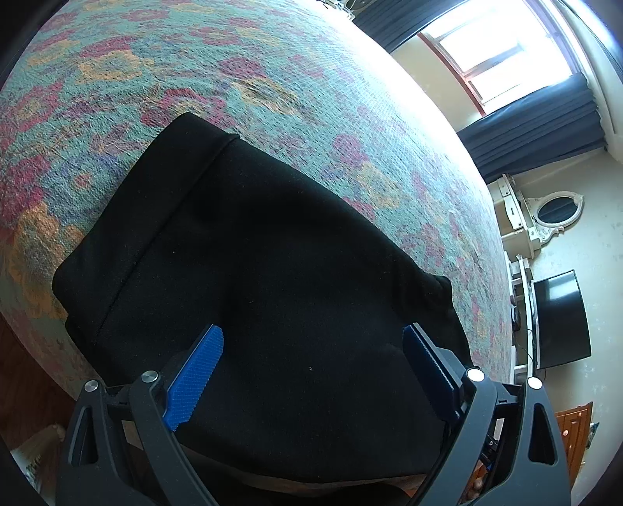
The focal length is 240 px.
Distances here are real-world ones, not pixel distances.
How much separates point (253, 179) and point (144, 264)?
8.1cm

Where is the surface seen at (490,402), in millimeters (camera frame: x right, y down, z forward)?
(53, 42, 47)

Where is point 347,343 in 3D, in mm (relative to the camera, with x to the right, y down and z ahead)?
(25, 56, 158)

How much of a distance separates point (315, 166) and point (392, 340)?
0.169m

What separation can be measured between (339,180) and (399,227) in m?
0.098

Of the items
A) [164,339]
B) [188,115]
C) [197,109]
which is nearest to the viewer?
[164,339]

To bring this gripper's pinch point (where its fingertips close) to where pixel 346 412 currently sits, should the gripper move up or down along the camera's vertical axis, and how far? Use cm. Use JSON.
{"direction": "down", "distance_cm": 7.0}

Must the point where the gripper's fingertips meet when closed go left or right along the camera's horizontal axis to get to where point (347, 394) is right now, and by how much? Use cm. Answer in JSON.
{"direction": "right", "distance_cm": 2.5}

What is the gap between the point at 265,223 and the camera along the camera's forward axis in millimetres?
145

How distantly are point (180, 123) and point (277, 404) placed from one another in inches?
7.24

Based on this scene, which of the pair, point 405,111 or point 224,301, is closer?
point 224,301

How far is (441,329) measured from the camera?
0.776 feet

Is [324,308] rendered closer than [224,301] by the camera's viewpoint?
No

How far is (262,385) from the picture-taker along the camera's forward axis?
12.2cm

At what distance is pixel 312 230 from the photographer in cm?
15.9

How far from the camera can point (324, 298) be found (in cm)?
15.6

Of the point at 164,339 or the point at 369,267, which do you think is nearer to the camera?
the point at 164,339

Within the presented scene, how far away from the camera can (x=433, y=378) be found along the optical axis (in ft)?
0.237

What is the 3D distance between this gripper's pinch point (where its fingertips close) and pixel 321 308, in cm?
2.4

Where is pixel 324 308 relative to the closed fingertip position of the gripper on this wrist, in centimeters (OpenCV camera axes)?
(0.9, -0.5, 2.4)

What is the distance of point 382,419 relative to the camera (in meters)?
0.155

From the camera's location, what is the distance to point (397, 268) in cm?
19.6

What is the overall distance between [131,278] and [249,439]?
0.107m

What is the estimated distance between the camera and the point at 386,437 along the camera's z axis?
15.1 centimetres

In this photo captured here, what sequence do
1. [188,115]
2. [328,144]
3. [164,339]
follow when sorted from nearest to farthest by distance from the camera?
[164,339] < [188,115] < [328,144]

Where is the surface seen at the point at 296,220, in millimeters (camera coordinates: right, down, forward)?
(-10, -27, 154)

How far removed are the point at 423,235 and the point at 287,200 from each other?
0.231 metres
